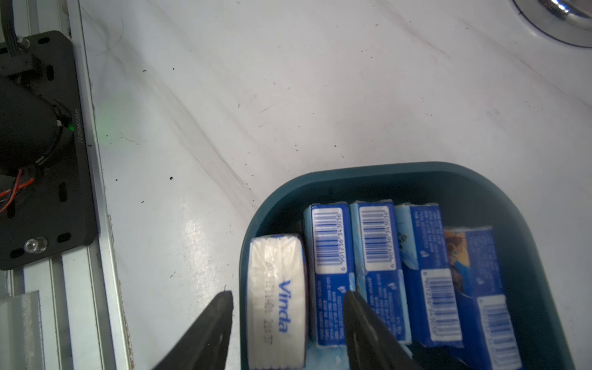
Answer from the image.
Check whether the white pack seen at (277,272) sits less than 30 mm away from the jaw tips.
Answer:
Yes.
